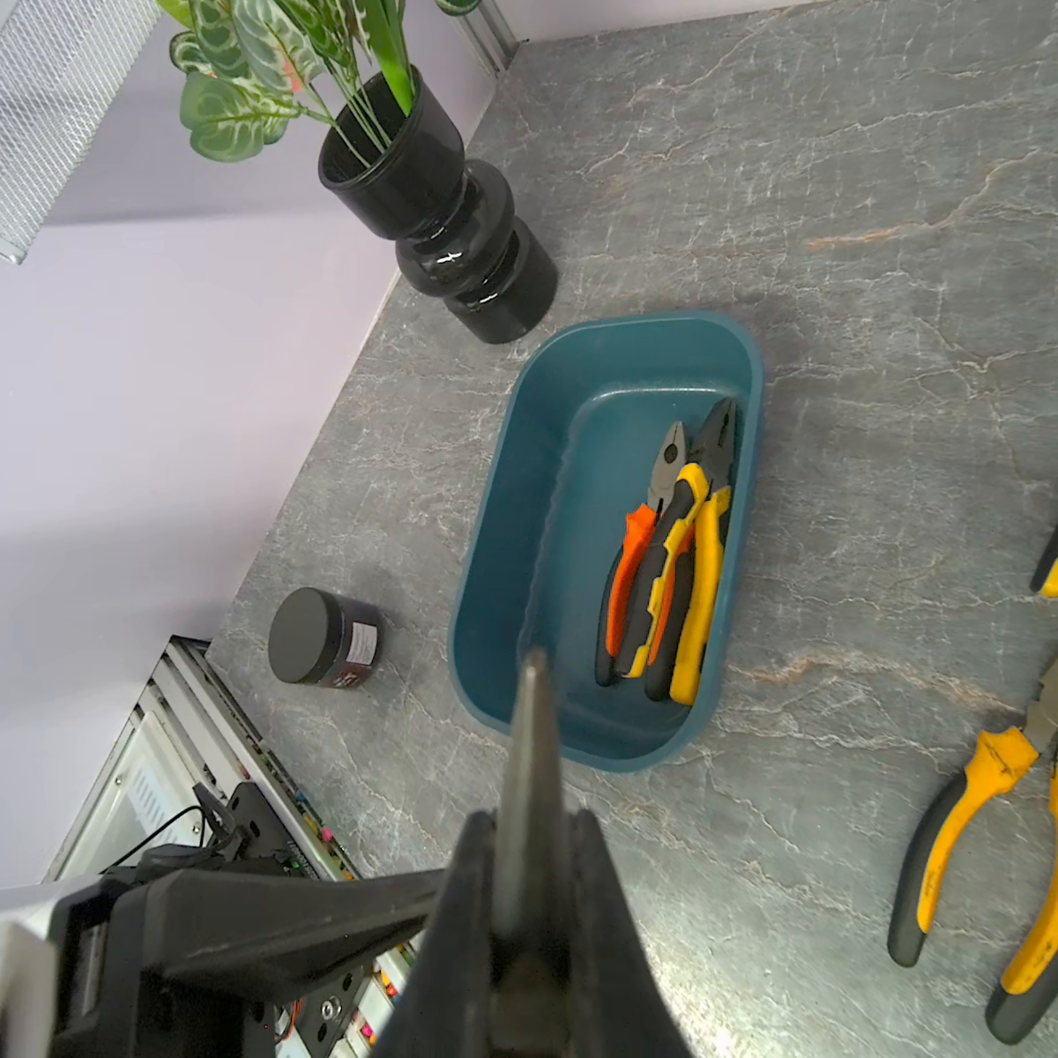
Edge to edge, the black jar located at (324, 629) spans 85 mm.
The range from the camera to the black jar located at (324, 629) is 440 mm.
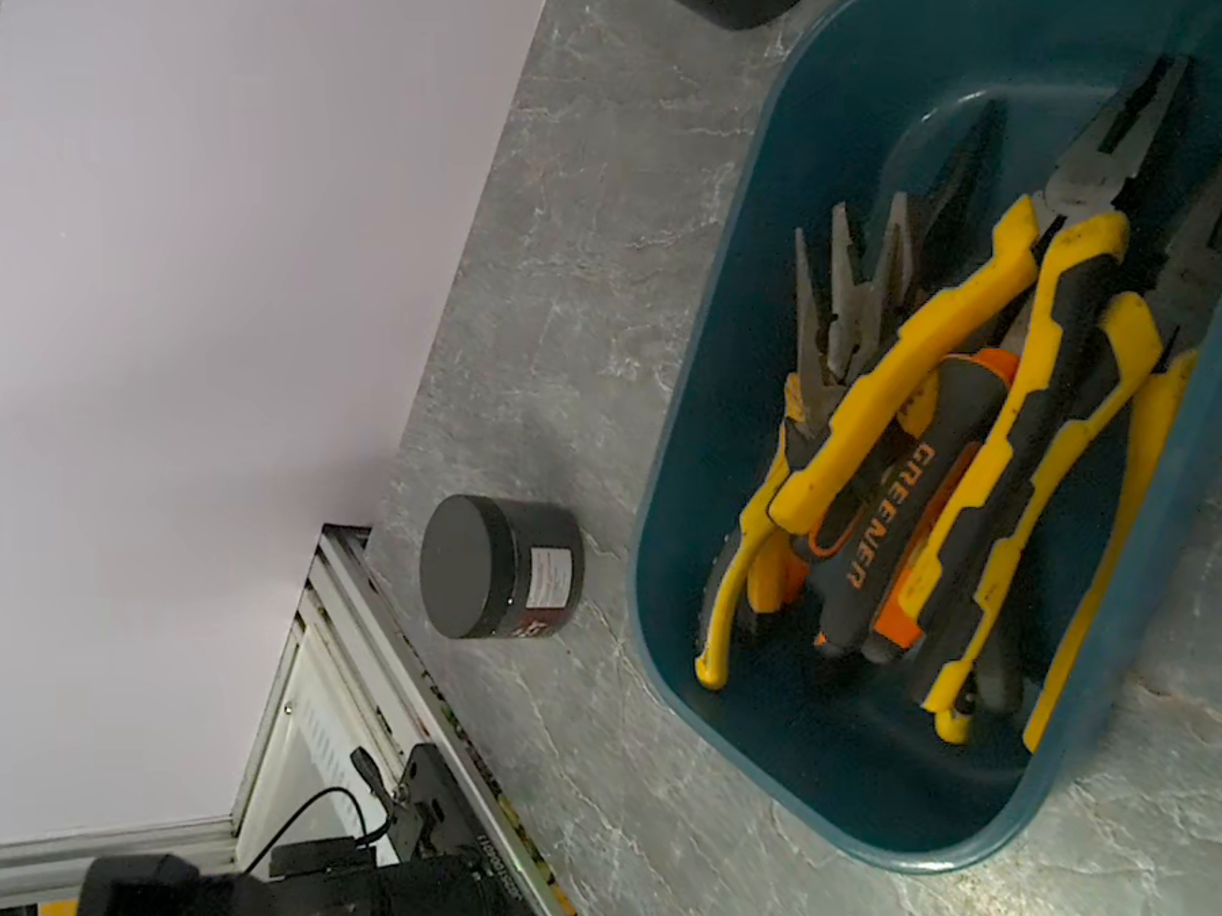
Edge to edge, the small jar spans 86 mm.
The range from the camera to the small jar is 446 mm.
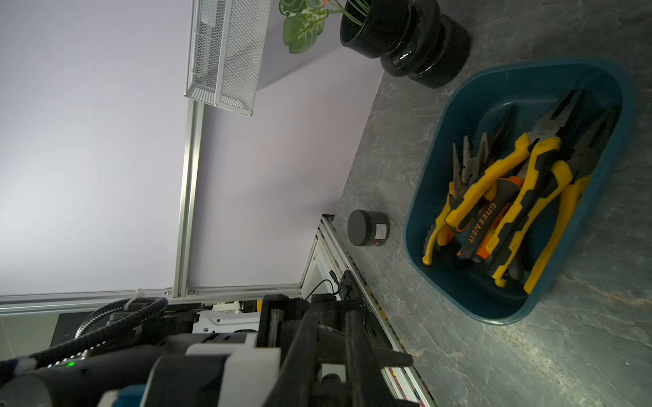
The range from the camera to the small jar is 434 mm.
